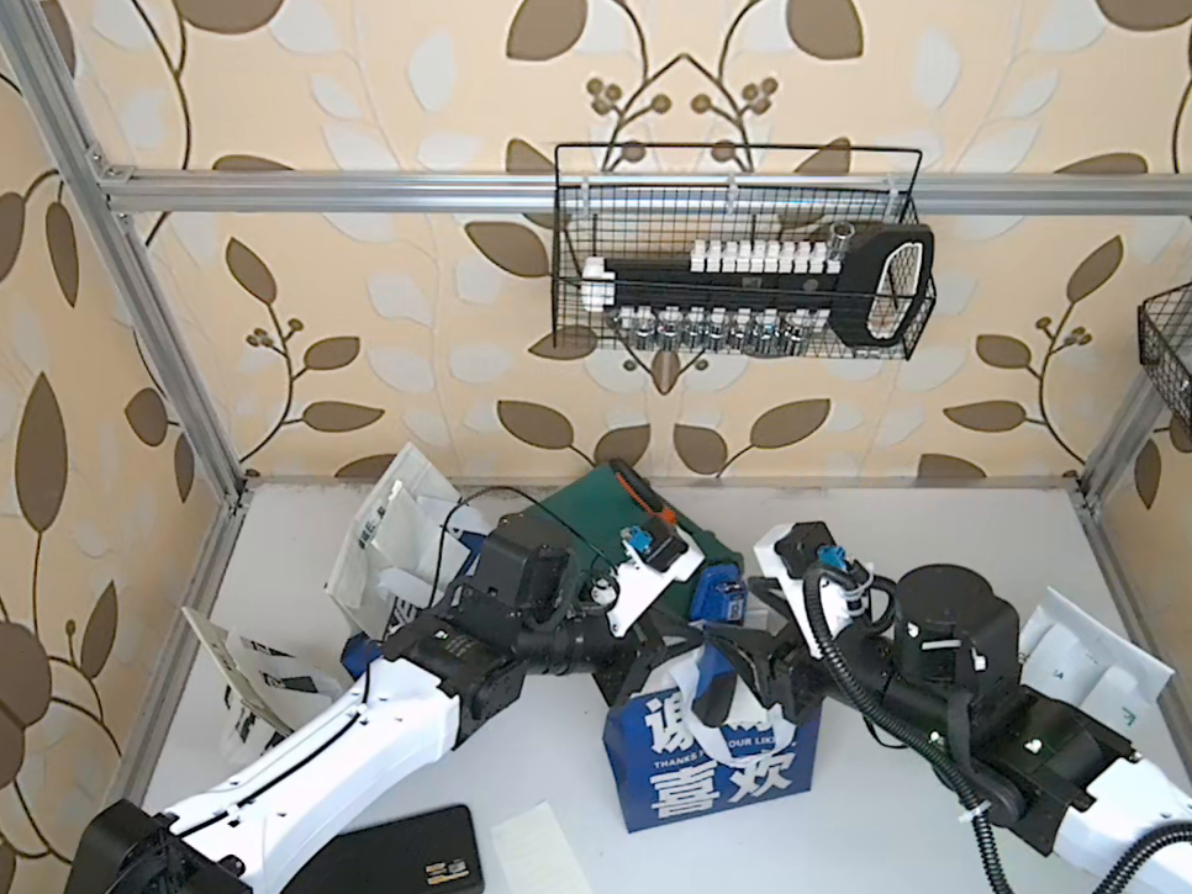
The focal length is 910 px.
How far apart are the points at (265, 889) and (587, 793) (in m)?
0.503
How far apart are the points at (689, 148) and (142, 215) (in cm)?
58.5
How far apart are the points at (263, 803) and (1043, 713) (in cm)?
45.9
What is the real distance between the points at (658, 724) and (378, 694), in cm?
33.7
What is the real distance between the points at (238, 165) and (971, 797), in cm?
89.9
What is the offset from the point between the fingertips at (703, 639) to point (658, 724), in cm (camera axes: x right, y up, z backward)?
-3.6, -8.2, -5.4
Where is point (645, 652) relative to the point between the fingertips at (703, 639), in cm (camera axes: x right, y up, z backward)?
-5.4, -0.4, 9.1
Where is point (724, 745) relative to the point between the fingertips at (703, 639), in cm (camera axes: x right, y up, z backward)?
2.8, -10.5, -7.6
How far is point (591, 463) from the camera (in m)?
1.243
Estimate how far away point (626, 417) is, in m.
1.179
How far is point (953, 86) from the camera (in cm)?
87.0
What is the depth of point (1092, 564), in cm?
114.9
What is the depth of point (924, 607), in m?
0.551
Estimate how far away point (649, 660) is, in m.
0.687
